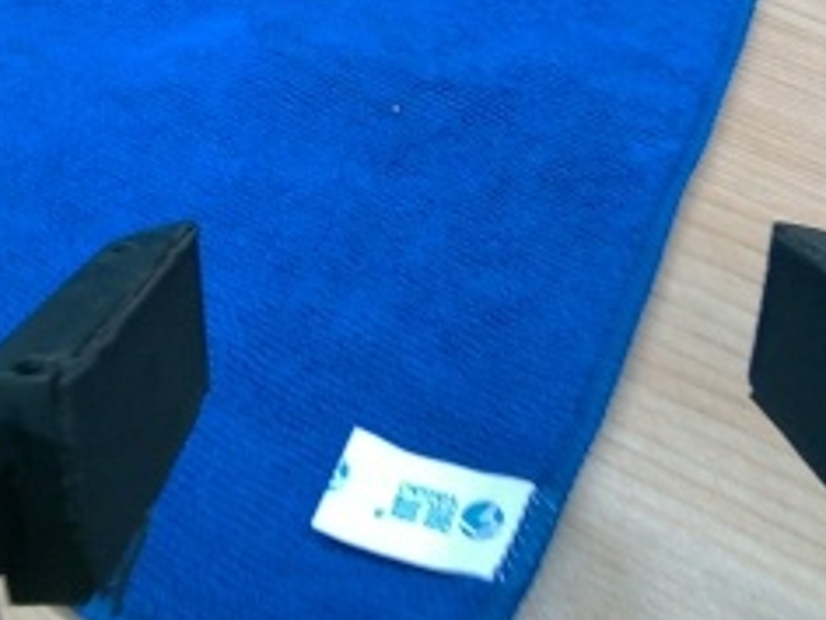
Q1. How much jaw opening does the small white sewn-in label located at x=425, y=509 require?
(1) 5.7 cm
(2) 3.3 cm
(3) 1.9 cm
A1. 3

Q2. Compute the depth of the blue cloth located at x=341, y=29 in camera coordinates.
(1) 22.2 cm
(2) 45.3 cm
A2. 1

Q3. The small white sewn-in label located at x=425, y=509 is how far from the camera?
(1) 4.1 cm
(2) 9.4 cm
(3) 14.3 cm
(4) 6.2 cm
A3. 3

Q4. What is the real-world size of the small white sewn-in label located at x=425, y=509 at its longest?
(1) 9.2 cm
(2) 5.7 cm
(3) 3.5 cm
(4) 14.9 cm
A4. 3

